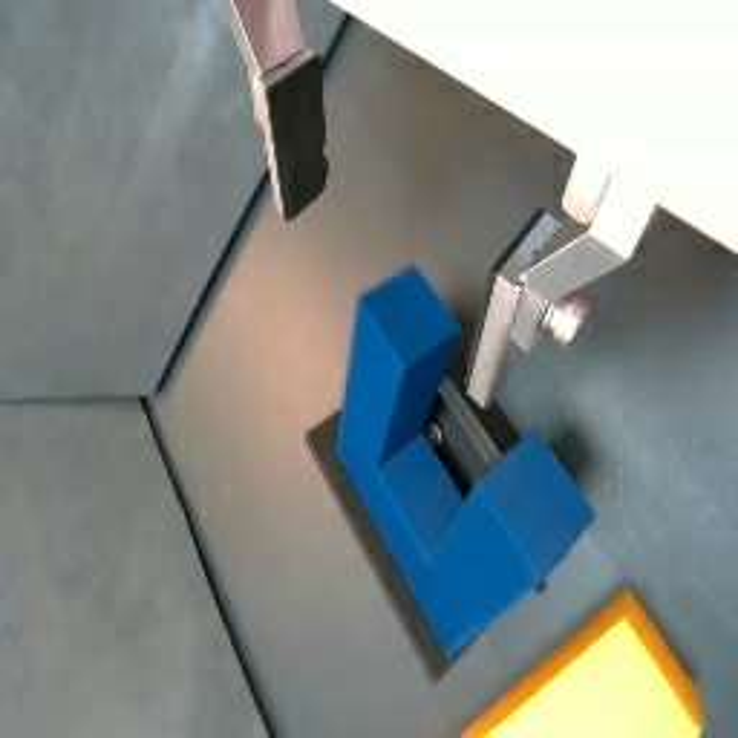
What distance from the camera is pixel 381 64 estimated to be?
0.943 feet

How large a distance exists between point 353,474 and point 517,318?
0.148 meters

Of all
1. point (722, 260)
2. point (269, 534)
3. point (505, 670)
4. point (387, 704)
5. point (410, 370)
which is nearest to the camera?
point (410, 370)

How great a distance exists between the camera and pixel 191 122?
315mm

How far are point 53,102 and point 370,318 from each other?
28.5 cm

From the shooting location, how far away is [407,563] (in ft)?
0.734

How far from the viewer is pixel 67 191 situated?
1.086ft

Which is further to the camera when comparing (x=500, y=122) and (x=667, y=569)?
(x=500, y=122)

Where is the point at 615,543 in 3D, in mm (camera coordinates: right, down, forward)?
(119, 62, 209)

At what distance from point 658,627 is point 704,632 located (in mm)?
16

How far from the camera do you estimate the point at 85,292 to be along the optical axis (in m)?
0.358

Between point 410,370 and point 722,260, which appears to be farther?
point 722,260

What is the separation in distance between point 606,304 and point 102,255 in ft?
1.144

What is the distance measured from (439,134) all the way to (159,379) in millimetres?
275

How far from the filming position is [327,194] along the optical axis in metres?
0.307

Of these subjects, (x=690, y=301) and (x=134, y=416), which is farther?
(x=134, y=416)

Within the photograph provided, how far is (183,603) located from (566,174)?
33.6cm

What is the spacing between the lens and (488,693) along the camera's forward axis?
237mm

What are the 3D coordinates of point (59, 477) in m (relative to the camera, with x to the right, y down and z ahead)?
(-0.251, 0.068, 0.371)

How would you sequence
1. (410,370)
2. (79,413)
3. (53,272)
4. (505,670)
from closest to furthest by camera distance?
(410,370), (505,670), (53,272), (79,413)

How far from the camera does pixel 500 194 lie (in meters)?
0.244

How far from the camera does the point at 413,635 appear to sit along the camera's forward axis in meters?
0.221

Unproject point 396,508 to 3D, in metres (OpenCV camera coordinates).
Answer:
(0.017, 0.050, 0.213)
